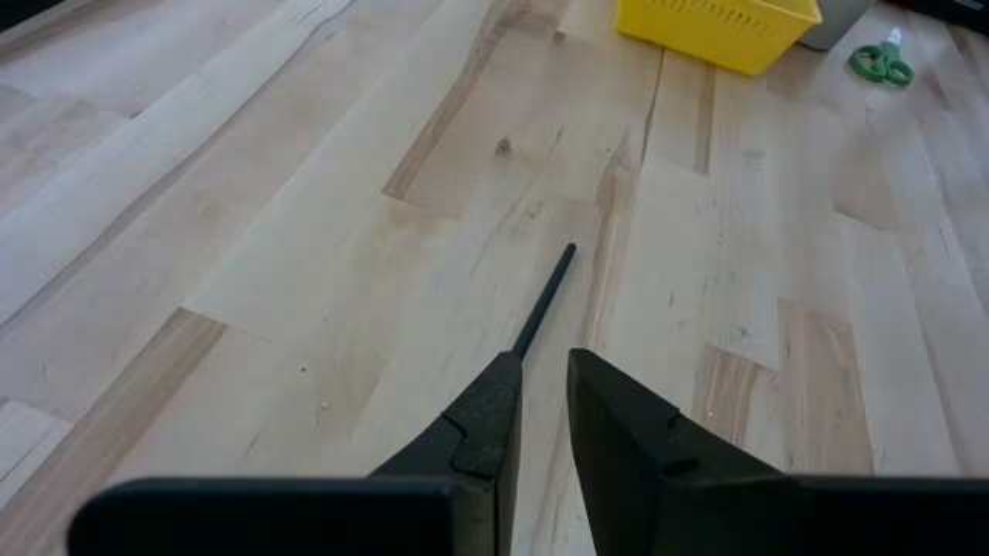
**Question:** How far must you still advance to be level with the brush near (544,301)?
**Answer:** 121 mm

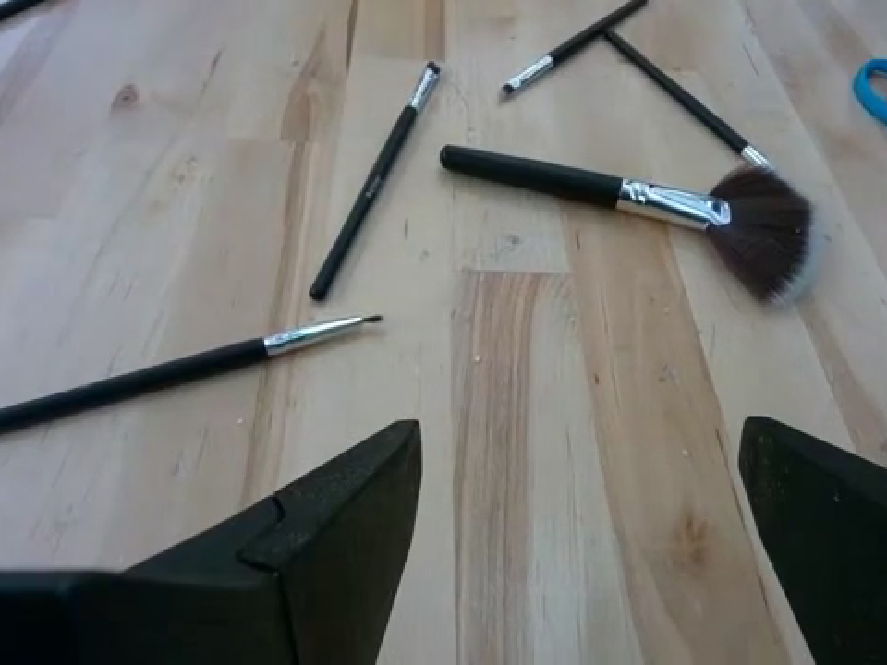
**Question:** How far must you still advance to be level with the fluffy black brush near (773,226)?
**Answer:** 131 mm

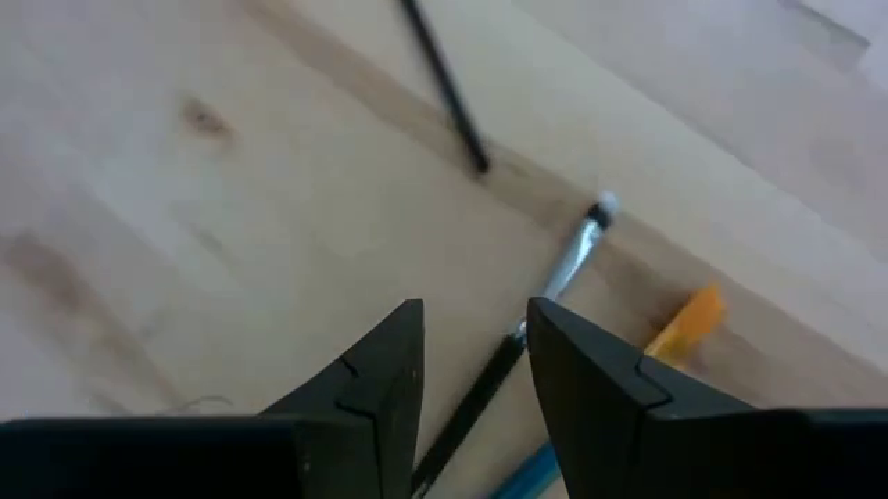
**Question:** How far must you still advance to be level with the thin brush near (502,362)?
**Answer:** 14 mm

